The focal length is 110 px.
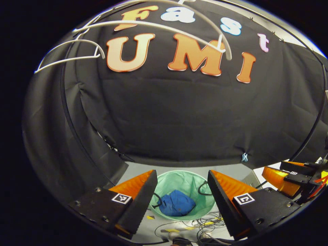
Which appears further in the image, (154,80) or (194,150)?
(194,150)

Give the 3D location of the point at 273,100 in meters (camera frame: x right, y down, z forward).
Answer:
(1.041, -0.273, 0.628)

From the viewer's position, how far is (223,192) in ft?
0.234

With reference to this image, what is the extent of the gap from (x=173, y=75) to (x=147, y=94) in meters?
0.209

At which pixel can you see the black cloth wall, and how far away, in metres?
(185,112), 0.757 metres

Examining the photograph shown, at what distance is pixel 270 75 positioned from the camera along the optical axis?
0.514 metres

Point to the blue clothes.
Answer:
(175, 207)

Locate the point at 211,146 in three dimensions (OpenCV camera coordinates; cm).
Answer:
(46.3, 26.9, 97.8)

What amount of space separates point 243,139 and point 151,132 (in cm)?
96.0

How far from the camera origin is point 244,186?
0.071 m

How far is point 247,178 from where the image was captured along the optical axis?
1.504 ft

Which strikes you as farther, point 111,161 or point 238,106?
point 111,161

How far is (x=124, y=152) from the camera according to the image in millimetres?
1039

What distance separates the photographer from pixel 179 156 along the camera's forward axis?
1.049 metres

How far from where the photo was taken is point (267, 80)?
1.795 ft

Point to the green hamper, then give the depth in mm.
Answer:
(185,179), 679 mm

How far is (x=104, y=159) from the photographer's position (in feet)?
2.943

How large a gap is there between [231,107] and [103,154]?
3.982ft

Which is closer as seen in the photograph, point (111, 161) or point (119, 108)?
point (119, 108)

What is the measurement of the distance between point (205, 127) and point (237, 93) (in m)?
0.408
